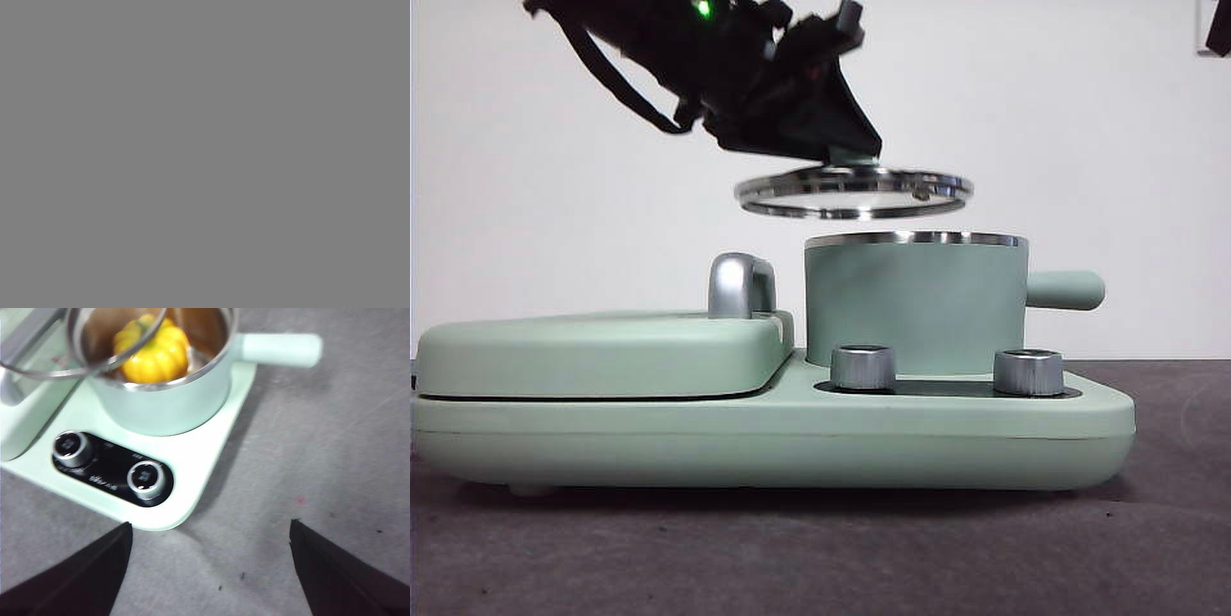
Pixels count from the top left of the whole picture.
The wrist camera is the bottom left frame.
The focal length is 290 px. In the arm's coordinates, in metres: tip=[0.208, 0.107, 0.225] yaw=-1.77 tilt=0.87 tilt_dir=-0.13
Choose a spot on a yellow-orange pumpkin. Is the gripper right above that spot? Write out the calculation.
Yellow-orange pumpkin: at (154, 353)
Where the gripper would land: (224, 582)
Error right in the image ≈ -0.066 m
Error up in the image ≈ 0.206 m
Image right, in the arm's axes = (cos(yaw), sin(yaw)) = (cos(-1.77), sin(-1.77)) = (-0.198, -0.980)
Image up, in the arm's axes = (-sin(yaw), cos(yaw)) = (0.980, -0.198)
Move = error right × image right + error up × image up = -0.066 × (-0.198, -0.980) + 0.206 × (0.980, -0.198) = (0.215, 0.024) m
Target = tip + move = (0.208, 0.107) + (0.215, 0.024) = (0.423, 0.131) m
Length of the move = √(0.215² + 0.024²) = 0.216 m
Lined up (within 0.02 m)? 0.216 ≥ 0.02, so no
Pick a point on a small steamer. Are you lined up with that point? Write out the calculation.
Small steamer: at (167, 404)
Where the gripper would land: (224, 582)
Error right in the image ≈ -0.046 m
Error up in the image ≈ 0.136 m
Image right, in the arm's axes = (cos(yaw), sin(yaw)) = (cos(-1.77), sin(-1.77)) = (-0.198, -0.980)
Image up, in the arm's axes = (-sin(yaw), cos(yaw)) = (0.980, -0.198)
Move = error right × image right + error up × image up = -0.046 × (-0.198, -0.980) + 0.136 × (0.980, -0.198) = (0.142, 0.018) m
Target = tip + move = (0.208, 0.107) + (0.142, 0.018) = (0.350, 0.125) m
Length of the move = √(0.142² + 0.018²) = 0.143 m
Lined up (within 0.02 m)? 0.143 ≥ 0.02, so no
